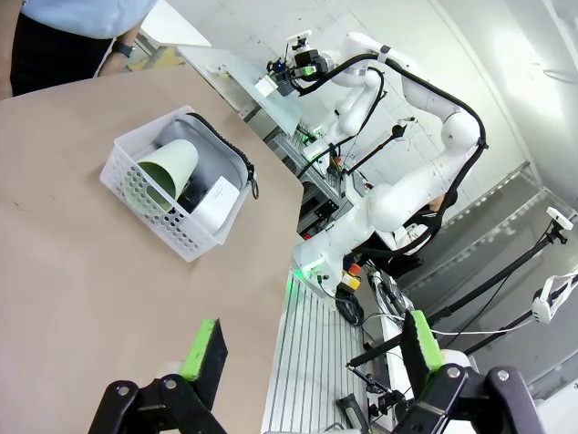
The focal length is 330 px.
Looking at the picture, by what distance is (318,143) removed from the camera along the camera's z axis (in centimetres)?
205.9

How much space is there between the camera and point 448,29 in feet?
8.46

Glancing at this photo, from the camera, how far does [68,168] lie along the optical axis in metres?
0.40

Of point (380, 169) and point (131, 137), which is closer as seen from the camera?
point (131, 137)

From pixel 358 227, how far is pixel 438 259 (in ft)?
9.62

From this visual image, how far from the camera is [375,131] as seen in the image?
126.05 inches

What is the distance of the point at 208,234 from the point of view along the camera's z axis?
0.45 meters

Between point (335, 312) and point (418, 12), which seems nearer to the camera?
point (335, 312)

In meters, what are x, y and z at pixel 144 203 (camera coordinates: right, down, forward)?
(-0.208, -0.020, 0.446)

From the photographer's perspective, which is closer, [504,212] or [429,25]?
[429,25]

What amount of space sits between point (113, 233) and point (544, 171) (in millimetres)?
4035

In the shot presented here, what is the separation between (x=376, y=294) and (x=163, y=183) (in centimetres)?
99.1

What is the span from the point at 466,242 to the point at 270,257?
131.01 inches

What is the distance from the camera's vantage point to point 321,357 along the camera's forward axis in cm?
86.3

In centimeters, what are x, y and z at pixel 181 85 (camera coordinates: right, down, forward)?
(-31.0, -38.3, 87.6)

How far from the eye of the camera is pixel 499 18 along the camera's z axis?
1875 millimetres

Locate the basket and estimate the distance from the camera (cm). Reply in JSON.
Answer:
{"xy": [156, 222], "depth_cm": 46.1}

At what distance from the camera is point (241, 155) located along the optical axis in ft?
2.06
